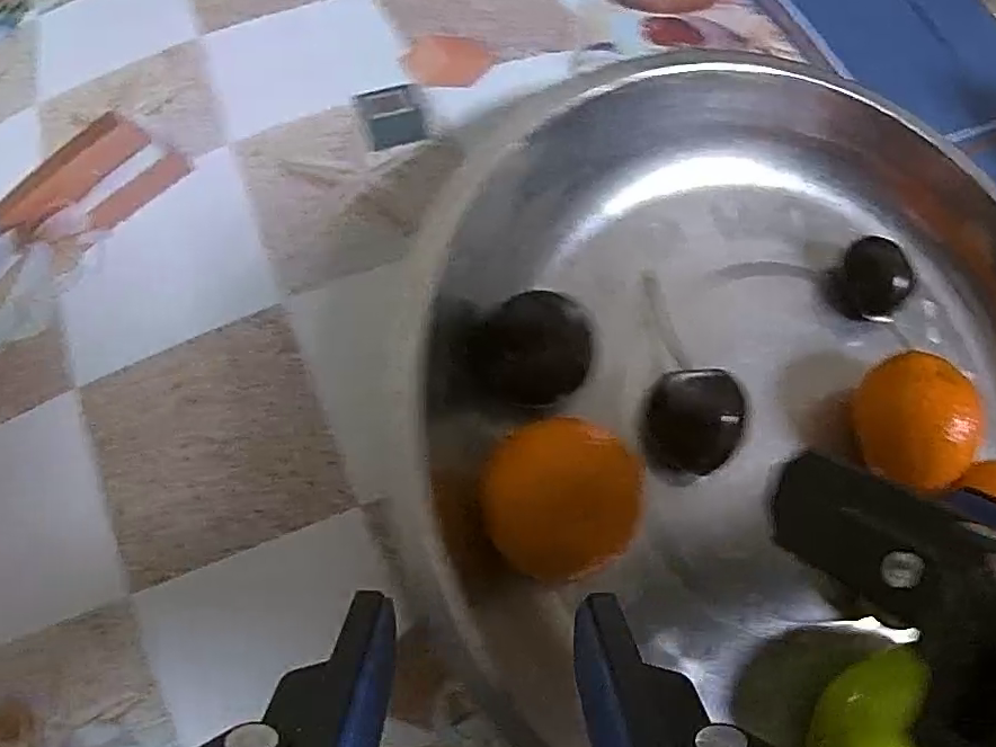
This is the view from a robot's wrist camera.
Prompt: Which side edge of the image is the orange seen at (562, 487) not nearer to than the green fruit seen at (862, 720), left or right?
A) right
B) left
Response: A

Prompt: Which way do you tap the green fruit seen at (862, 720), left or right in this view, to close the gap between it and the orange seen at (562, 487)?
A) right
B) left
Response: B

